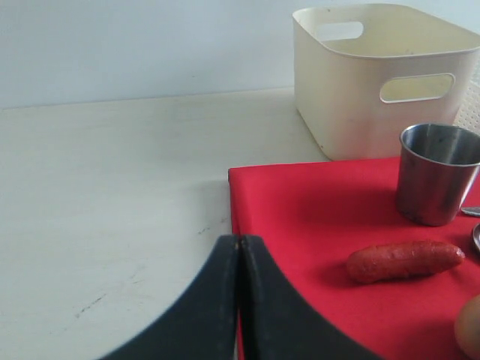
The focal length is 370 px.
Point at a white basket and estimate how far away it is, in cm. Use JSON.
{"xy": [388, 79], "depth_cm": 41.3}
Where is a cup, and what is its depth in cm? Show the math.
Position in the image: (440, 154)
Edge pixels: (434, 226), (441, 124)
Size in pixels = √((441 − 434)² + (226 − 124)²) = 102 px
Physical size ≈ 10.4 cm
Distance = focal length × physical size / size in pixels = 370 × 10.4 / 102 = 37.7 cm
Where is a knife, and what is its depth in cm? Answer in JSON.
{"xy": [474, 210], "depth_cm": 38.6}
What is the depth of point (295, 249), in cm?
35.1
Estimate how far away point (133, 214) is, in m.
0.417
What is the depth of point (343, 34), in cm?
67.0
